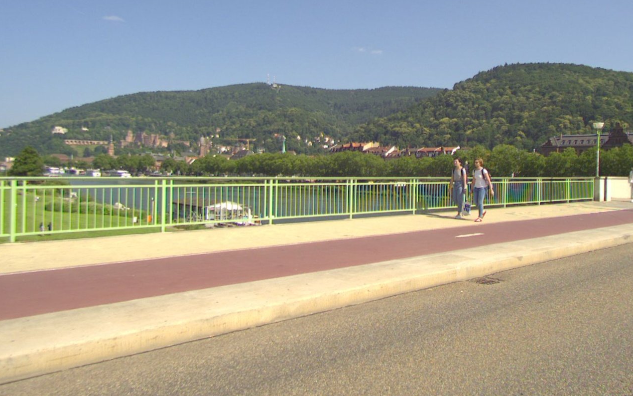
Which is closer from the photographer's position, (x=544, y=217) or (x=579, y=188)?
(x=544, y=217)

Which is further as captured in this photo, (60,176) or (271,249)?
(60,176)

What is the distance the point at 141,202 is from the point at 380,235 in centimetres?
462

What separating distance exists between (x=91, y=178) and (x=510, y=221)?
9850mm

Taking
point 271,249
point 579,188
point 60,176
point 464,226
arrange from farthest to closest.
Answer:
point 579,188 → point 464,226 → point 60,176 → point 271,249

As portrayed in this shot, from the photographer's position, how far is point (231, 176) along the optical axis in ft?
34.8

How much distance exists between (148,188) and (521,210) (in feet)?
39.1

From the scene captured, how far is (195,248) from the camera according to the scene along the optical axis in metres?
8.14

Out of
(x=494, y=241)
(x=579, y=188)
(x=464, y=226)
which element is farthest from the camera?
(x=579, y=188)

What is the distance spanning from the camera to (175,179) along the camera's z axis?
32.4 ft

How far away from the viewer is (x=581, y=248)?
30.8ft

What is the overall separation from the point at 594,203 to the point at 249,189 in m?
15.4

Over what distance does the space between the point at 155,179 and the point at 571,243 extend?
804cm

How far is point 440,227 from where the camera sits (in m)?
11.2

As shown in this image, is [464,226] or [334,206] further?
[334,206]

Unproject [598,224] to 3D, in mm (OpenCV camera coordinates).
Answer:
(7272, 659, 12423)

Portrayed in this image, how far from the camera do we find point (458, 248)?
27.9ft

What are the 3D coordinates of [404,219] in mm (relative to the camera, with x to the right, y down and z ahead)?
(2289, 523, 12829)

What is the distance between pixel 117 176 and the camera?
9.19 m

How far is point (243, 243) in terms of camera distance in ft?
28.3

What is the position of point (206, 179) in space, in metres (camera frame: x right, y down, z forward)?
(-2.23, -0.37, 10.25)

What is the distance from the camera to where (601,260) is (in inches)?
335

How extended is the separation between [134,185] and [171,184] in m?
0.70
